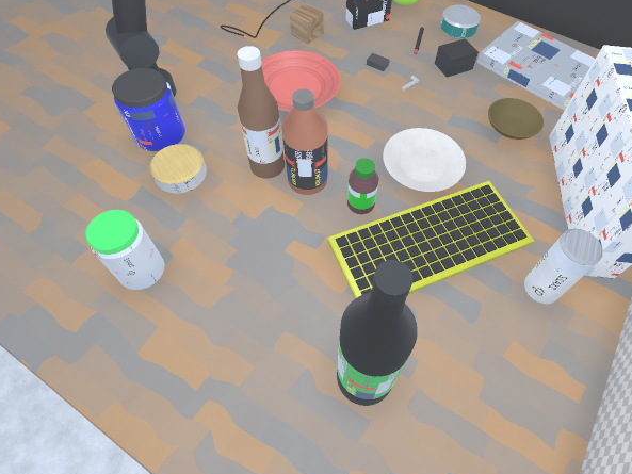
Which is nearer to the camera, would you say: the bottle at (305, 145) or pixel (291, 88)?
the bottle at (305, 145)

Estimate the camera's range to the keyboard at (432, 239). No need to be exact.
69 centimetres

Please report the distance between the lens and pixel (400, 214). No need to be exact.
71 centimetres

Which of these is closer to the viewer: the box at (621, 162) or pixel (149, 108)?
the box at (621, 162)

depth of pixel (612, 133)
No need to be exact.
60 centimetres

